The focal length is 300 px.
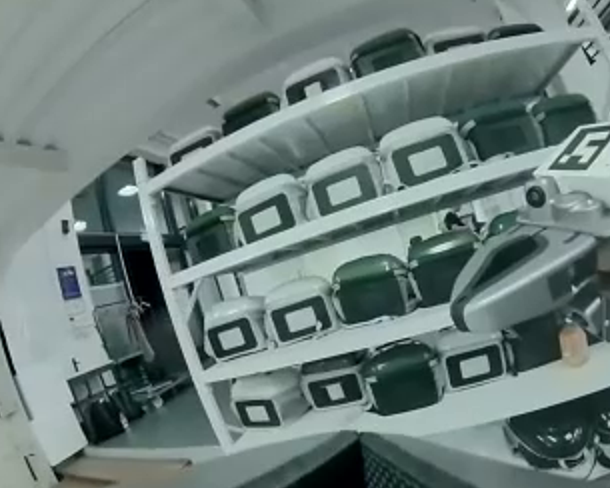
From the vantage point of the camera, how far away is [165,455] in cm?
210.3

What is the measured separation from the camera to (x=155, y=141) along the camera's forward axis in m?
6.104

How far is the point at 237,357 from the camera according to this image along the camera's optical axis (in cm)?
125.9

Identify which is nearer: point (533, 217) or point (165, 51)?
point (533, 217)

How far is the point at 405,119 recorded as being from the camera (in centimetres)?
132.8

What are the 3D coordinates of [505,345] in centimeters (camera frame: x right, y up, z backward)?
(79.7, -39.2, -99.7)

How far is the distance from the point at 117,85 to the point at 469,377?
2.617 m

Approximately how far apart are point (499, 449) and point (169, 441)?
259.3cm

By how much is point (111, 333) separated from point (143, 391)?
1162 millimetres

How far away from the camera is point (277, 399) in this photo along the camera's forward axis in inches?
46.73

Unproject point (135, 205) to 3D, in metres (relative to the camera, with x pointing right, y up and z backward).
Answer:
(-3.441, 0.848, -5.943)

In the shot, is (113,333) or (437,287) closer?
(437,287)

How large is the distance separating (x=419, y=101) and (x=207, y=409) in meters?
1.580

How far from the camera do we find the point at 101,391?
11.064ft

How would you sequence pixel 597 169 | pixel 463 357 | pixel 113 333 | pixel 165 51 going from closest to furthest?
pixel 597 169 < pixel 463 357 < pixel 165 51 < pixel 113 333

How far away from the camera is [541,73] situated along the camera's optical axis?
1.019 meters

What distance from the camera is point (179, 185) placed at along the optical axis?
139.3 cm

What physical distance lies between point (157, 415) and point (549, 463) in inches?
150.25

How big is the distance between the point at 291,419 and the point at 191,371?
18.90 inches

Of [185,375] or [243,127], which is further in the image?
[185,375]

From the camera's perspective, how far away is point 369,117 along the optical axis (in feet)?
4.079

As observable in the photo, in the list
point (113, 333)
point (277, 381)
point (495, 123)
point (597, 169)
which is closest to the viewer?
point (597, 169)

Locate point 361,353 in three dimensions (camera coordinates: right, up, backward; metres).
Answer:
(0.249, -0.496, -1.296)
